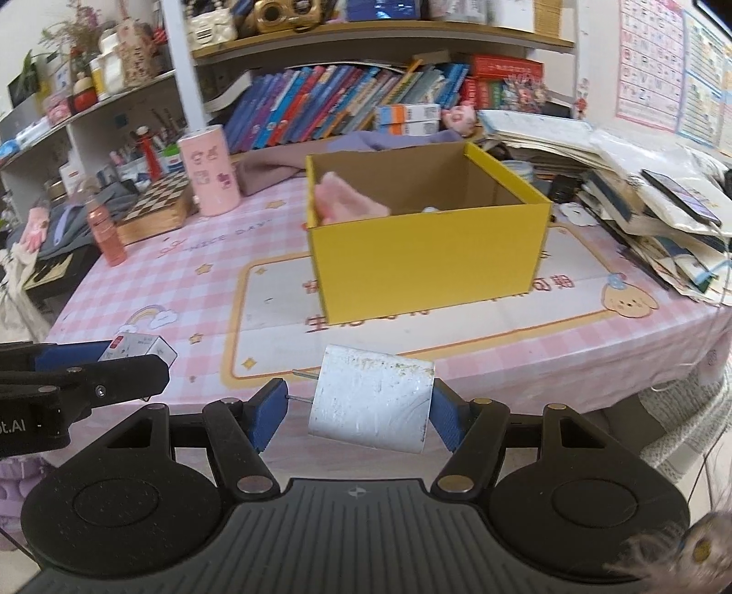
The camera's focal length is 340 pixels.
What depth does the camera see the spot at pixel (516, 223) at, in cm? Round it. 30 cm
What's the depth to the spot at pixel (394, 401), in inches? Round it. 5 in
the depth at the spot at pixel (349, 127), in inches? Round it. 30 in
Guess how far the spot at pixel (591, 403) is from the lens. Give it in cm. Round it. 38 cm
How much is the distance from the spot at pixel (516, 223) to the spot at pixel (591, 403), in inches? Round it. 12 in
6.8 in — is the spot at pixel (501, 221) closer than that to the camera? no
